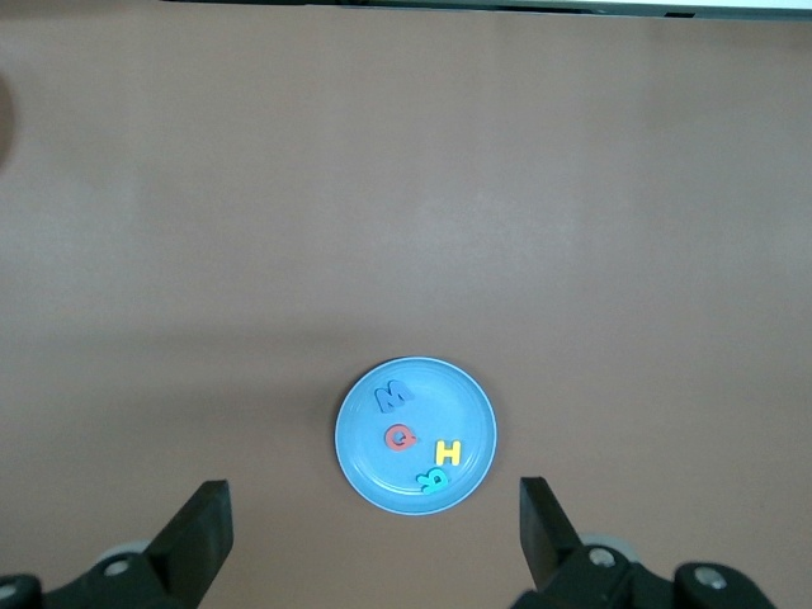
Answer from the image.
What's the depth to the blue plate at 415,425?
Estimated at 61.6cm.
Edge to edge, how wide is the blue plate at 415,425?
About 19.7cm across.
